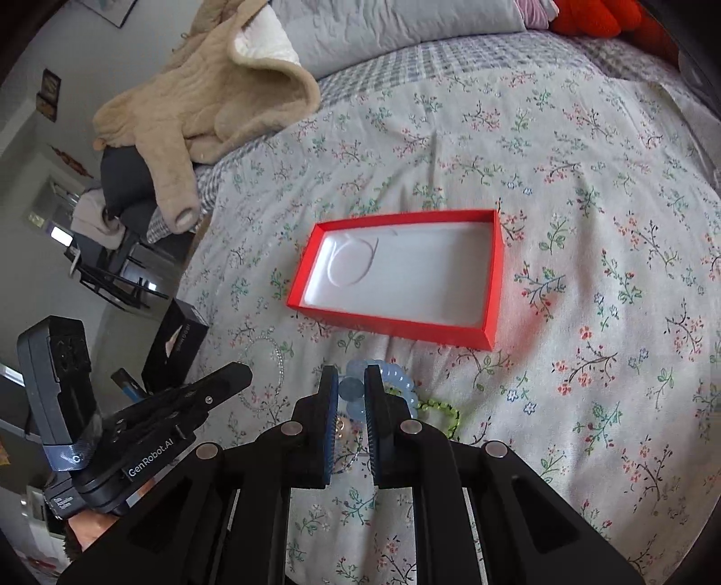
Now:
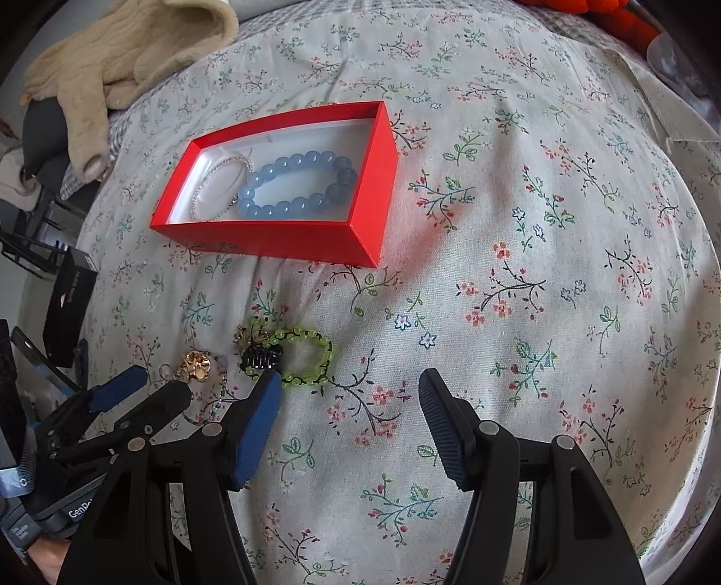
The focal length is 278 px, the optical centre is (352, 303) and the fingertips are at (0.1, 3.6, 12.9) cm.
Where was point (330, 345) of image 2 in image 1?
[458, 414]
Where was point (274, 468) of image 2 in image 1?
[402, 508]
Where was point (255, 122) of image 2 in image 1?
[380, 216]
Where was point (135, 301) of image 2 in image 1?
[260, 362]
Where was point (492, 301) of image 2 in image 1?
[577, 374]
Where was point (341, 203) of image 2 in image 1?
[470, 305]
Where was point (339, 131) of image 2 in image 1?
[459, 232]
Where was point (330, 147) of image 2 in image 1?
[452, 247]
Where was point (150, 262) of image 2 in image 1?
[277, 330]
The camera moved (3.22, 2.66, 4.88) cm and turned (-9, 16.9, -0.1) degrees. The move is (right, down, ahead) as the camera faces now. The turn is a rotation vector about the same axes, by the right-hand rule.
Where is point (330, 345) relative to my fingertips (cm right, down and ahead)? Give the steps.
Match in image 1: (458, 414)
Lens distortion: too large to triangulate
Estimated depth ≈ 16.3 cm
Right of the camera = (x − centre x) × depth / focal length = (330 − 352) × 16.3 / 278 = -1.3 cm
Down from the camera = (y − centre y) × depth / focal length = (345 − 303) × 16.3 / 278 = 2.5 cm
Offset = (right, down, depth) − fingertips = (-1.3, 2.5, 16.3) − (0.1, 3.6, 12.9) = (-1.4, -1.1, 3.4) cm
Between the fingers? no
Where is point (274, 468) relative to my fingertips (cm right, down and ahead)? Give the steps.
Match in image 1: (402, 508)
Lens distortion: too large to triangulate
Estimated depth ≈ 14.7 cm
Right of the camera ≈ -4.9 cm
Down from the camera ≈ 10.4 cm
Offset = (right, down, depth) − fingertips = (-4.9, 10.4, 14.7) − (0.1, 3.6, 12.9) = (-5.0, 6.8, 1.8) cm
Between the fingers? no
